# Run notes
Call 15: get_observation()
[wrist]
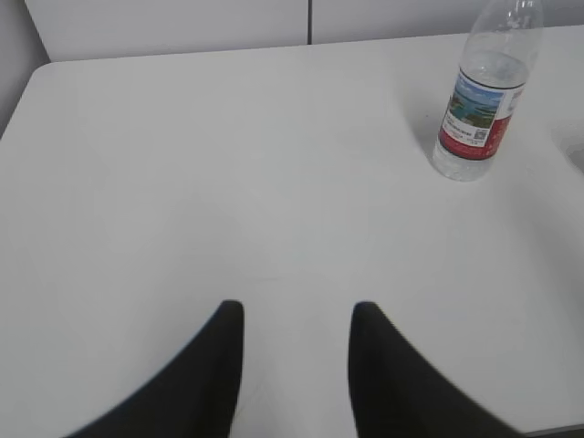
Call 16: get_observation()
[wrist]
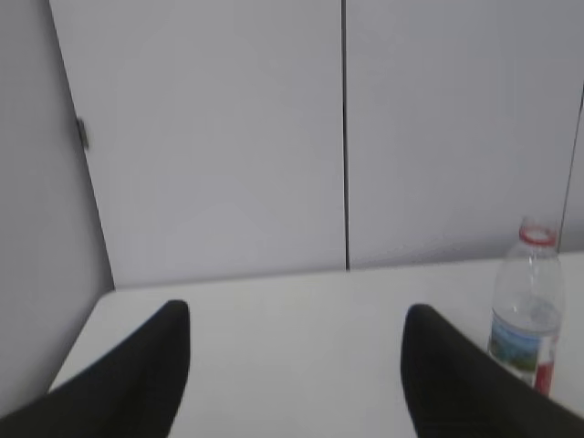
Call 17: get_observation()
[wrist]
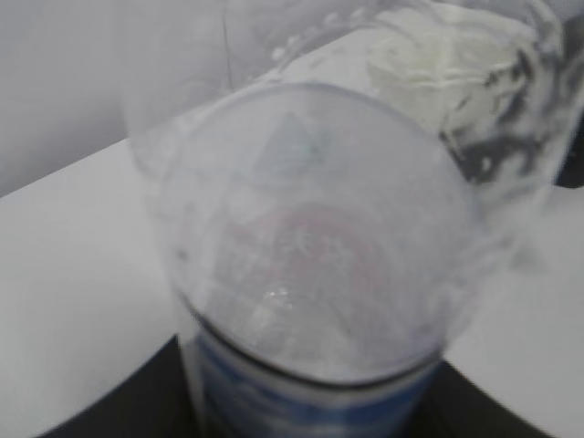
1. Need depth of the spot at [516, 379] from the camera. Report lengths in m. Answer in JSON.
{"value_m": 0.208}
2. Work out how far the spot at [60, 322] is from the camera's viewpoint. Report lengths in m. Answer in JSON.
{"value_m": 0.237}
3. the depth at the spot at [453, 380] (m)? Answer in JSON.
{"value_m": 0.081}
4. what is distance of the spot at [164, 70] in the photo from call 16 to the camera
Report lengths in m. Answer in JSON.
{"value_m": 0.655}
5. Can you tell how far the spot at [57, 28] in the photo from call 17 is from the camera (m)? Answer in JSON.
{"value_m": 0.327}
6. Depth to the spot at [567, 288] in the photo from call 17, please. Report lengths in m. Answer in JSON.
{"value_m": 0.254}
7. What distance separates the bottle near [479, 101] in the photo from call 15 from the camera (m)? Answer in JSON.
{"value_m": 0.413}
